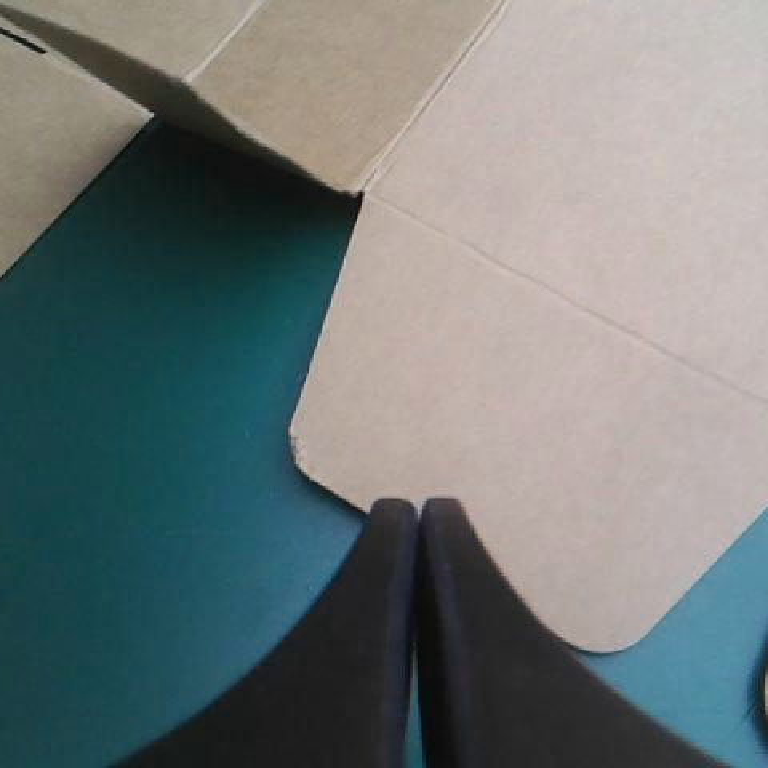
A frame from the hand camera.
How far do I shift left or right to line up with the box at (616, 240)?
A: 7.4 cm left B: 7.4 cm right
B: 7.4 cm right
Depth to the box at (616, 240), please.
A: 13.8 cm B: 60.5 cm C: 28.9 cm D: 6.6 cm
C: 28.9 cm
